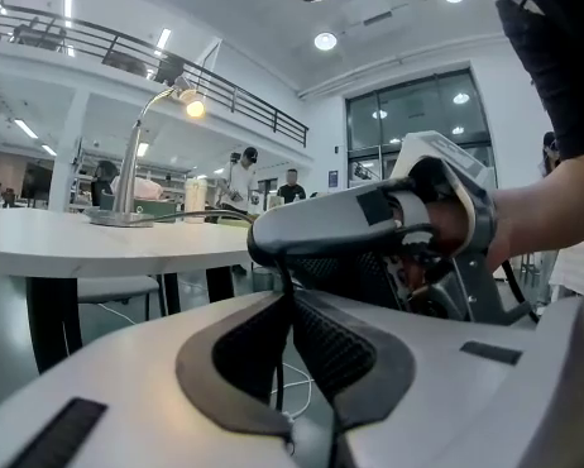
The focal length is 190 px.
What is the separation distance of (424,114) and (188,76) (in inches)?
208.94

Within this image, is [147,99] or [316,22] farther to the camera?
[316,22]

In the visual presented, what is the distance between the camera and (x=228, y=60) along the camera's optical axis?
3132 millimetres

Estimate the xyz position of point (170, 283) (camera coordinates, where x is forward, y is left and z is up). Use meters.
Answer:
(0.619, 0.431, -0.192)

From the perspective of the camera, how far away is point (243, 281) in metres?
2.321

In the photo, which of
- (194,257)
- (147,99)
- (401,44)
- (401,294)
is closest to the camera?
(401,294)

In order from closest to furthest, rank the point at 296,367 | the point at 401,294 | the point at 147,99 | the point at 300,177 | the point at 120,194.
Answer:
1. the point at 401,294
2. the point at 120,194
3. the point at 296,367
4. the point at 147,99
5. the point at 300,177

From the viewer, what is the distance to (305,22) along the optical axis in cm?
282.5

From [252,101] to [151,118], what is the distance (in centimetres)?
233.0

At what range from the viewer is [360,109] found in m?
4.401

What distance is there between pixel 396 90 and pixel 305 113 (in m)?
2.763

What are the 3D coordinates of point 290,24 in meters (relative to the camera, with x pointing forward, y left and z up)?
(2.907, 0.010, 4.925)

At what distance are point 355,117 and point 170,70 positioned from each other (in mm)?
4654

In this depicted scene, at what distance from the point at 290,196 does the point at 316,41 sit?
3.735 m

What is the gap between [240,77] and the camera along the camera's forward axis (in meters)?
3.445

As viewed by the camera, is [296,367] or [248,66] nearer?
[296,367]

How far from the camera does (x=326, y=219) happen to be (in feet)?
0.335

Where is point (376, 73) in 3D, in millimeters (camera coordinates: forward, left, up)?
(3603, -2222, 3986)

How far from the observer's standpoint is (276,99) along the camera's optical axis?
428.5cm

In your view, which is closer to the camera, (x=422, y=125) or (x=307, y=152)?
(x=422, y=125)

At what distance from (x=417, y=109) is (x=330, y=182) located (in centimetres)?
288.9

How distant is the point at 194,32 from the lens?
2757 mm

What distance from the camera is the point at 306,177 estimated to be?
5.360 m
